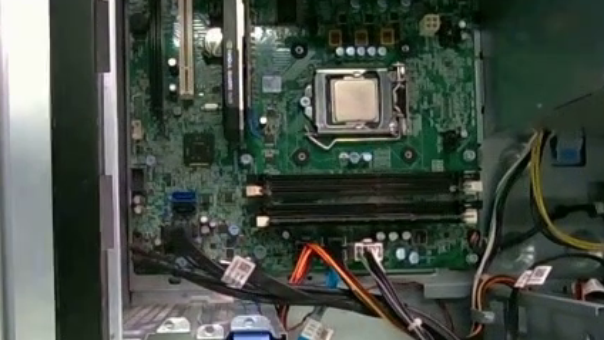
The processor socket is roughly 52 millimeters across.
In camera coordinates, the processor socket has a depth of 389 millimeters.
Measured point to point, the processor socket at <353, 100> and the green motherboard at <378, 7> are 69 millimeters apart.
